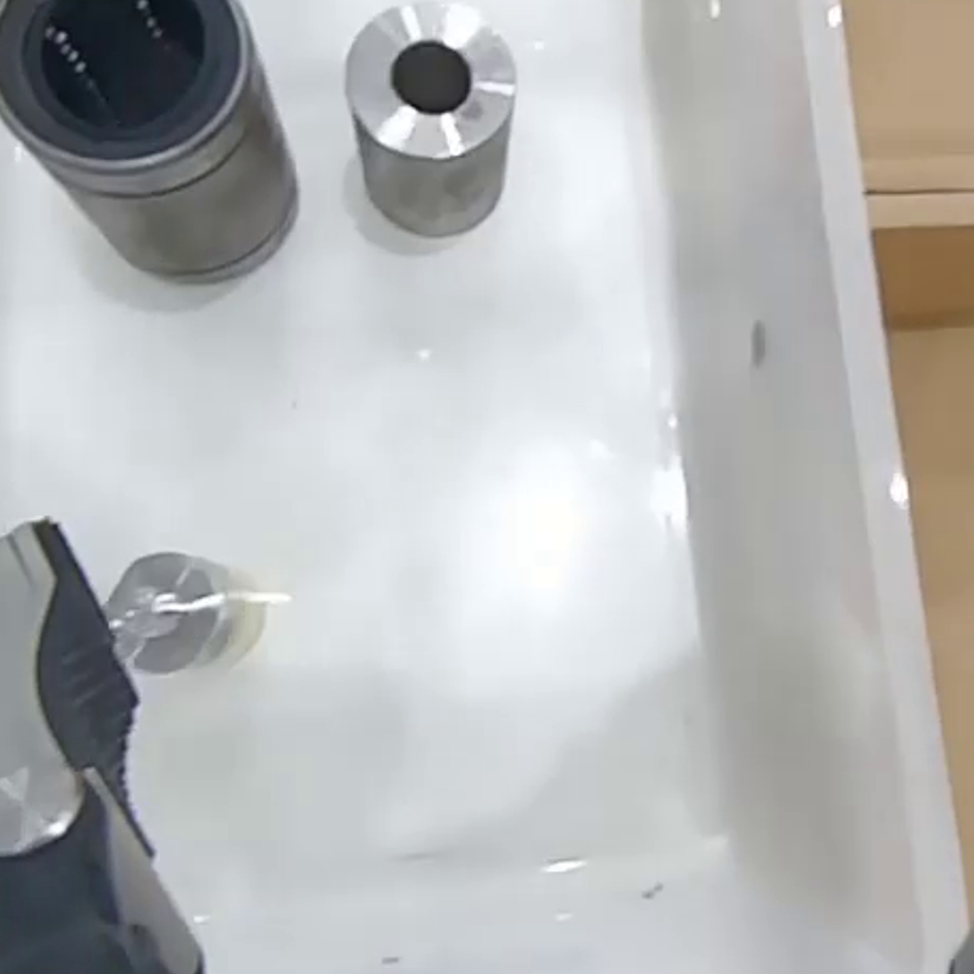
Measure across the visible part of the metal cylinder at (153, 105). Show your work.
Actual span ≈ 4.8 cm
Edge pixels: (63, 186), (246, 24)
Span in pixels = sqrt((246 - 63)^2 + (186 - 24)^2) = 244 px
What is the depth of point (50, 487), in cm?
25.0
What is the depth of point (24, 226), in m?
0.258
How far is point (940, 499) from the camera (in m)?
0.284
